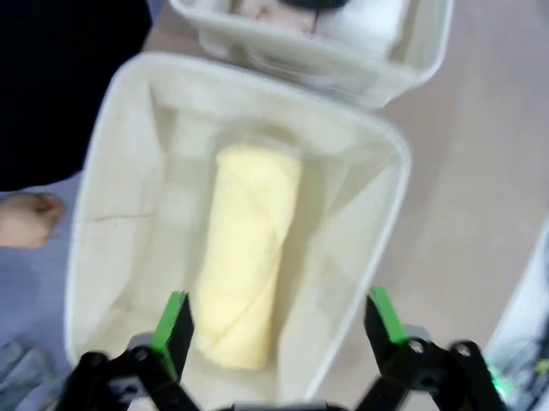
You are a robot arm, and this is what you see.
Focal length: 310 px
The estimated depth of the roll at (x=244, y=257) from the camera is 10.7 inches.
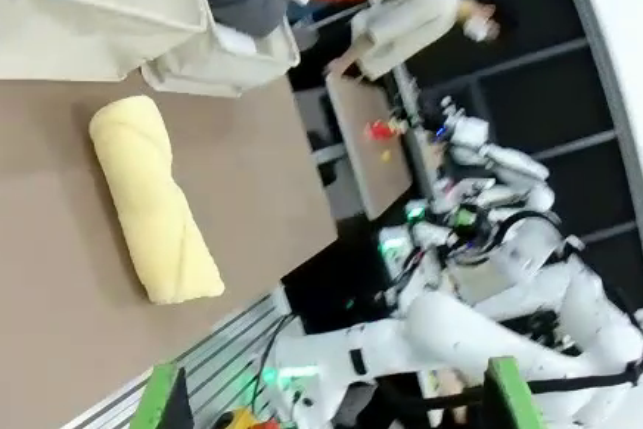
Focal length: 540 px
The estimated depth of the yellow towel at (x=155, y=218) from the camera is 20.0 inches.
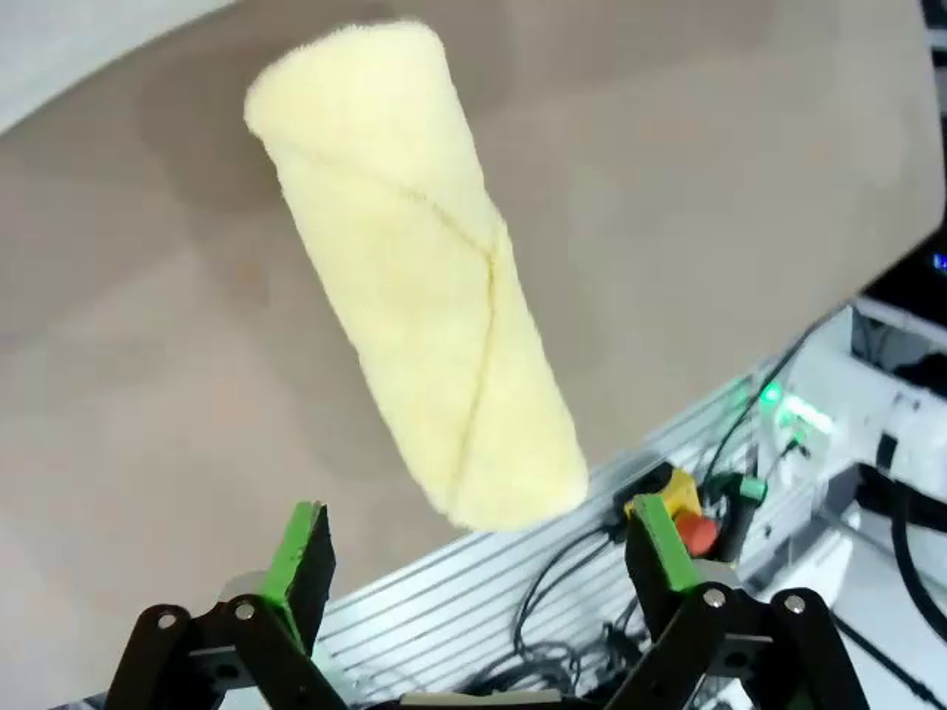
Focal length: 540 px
The estimated depth of the pale yellow towel at (x=419, y=392) from the camera is 8.2 inches.
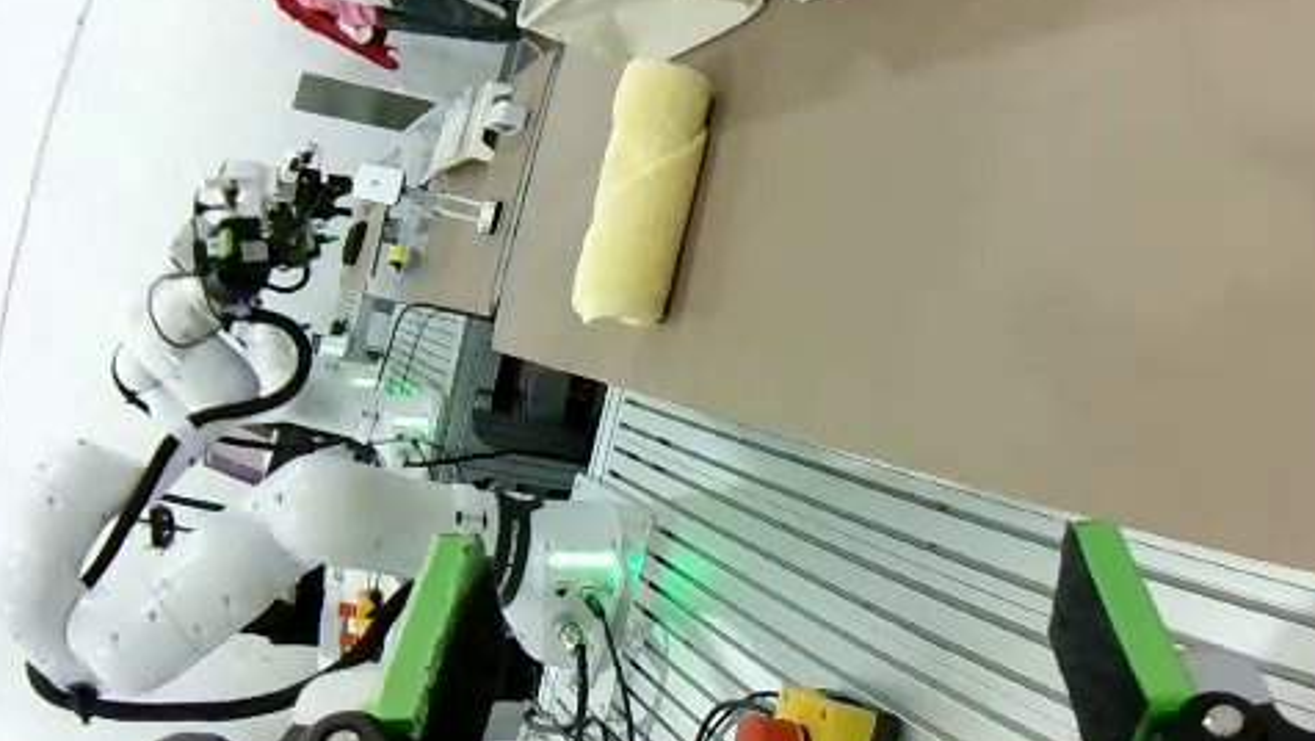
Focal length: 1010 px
The estimated depth of the yellow towel at (x=647, y=189) from the camera is 30.9 inches.
